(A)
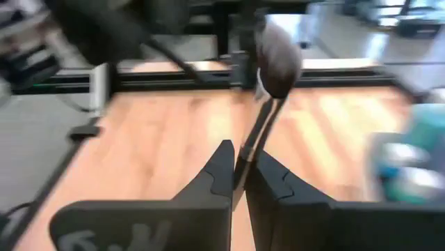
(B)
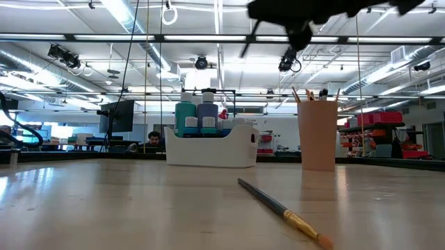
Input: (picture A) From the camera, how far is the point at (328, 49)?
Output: The depth at the point at (328, 49) is 3.113 metres.
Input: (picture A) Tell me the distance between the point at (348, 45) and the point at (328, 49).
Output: Measured in 3D, the distance from the point at (348, 45) to the point at (328, 49) is 0.372 metres.
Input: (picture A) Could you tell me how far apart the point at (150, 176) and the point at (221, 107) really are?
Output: In the real scene, the point at (150, 176) and the point at (221, 107) are separated by 0.232 metres, point to point.
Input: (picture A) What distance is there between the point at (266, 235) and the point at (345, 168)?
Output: The estimated distance from the point at (345, 168) to the point at (266, 235) is 0.366 metres.
